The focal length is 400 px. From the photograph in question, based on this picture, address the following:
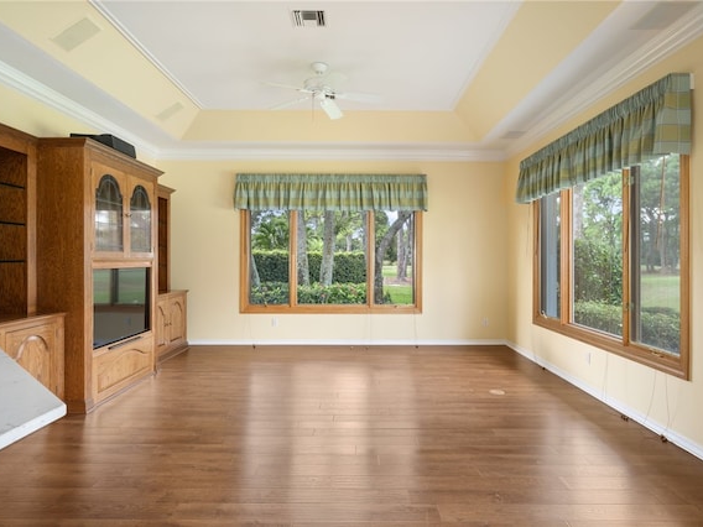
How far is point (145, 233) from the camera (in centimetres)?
415

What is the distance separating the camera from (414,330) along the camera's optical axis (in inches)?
223

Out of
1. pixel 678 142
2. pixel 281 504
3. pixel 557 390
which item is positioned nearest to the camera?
pixel 281 504

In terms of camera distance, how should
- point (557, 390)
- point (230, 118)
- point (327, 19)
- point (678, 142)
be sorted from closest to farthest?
point (678, 142) < point (327, 19) < point (557, 390) < point (230, 118)

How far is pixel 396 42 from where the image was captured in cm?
339

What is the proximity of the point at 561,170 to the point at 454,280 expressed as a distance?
2225mm

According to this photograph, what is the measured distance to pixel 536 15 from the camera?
112 inches

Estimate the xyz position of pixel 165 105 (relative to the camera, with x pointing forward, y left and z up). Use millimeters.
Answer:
(4434, 2063, 1750)

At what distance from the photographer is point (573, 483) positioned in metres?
2.19

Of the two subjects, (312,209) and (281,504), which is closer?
(281,504)

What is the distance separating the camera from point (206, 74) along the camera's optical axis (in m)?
4.02

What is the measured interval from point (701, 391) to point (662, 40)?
7.61ft

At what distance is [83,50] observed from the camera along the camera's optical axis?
10.5 ft

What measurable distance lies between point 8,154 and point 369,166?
3894 millimetres

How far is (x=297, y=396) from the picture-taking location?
3582mm

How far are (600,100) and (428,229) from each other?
2663 mm

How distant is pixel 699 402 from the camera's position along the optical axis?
2440mm

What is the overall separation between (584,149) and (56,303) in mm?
4675

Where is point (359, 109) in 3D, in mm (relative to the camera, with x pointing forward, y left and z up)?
(4866, -102, 1896)

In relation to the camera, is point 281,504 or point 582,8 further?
point 582,8

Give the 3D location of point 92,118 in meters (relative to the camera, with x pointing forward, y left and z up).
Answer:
(4.23, 2.73, 1.53)

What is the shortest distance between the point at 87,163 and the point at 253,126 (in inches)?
87.4

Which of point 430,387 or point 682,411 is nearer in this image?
point 682,411
